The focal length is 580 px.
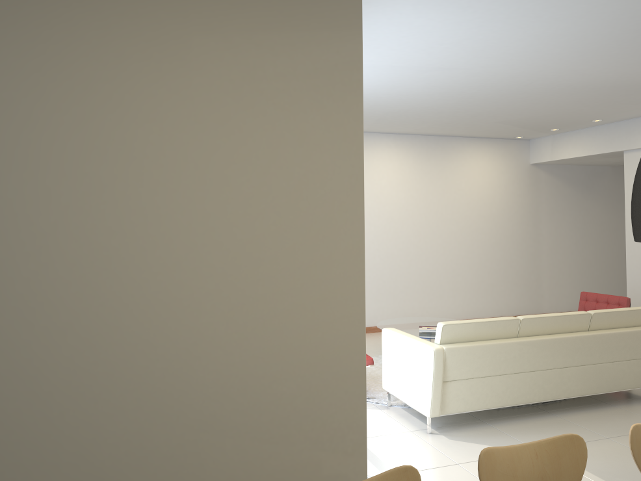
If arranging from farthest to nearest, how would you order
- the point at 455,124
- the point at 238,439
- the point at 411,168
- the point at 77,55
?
the point at 411,168, the point at 455,124, the point at 238,439, the point at 77,55

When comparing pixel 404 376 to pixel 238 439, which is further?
pixel 404 376

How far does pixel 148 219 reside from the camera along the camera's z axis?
8.06ft

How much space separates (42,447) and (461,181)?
8340 mm

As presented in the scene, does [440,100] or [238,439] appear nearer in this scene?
[238,439]

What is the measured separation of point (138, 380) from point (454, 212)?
7891 millimetres

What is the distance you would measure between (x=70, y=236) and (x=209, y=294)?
619 mm

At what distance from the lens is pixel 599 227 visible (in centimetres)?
1070

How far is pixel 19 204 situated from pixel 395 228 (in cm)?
742

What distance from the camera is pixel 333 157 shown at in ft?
8.95

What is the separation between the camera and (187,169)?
2503mm

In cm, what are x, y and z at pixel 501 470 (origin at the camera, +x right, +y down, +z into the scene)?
(69, 88, 225)

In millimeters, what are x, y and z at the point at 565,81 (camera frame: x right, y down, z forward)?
(2540, -1644, 5863)

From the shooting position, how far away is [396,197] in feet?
30.5

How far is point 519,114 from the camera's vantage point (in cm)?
772

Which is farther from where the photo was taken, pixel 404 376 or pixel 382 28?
pixel 404 376

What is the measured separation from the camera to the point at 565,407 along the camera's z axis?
551cm

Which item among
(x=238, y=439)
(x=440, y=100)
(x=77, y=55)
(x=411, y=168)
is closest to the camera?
(x=77, y=55)

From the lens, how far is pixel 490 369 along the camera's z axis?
492cm

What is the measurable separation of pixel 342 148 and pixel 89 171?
1.13 m

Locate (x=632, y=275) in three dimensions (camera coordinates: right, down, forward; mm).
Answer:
(4500, 499, 8334)

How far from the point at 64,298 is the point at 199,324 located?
1.83 feet

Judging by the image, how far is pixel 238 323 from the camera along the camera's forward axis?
8.52ft
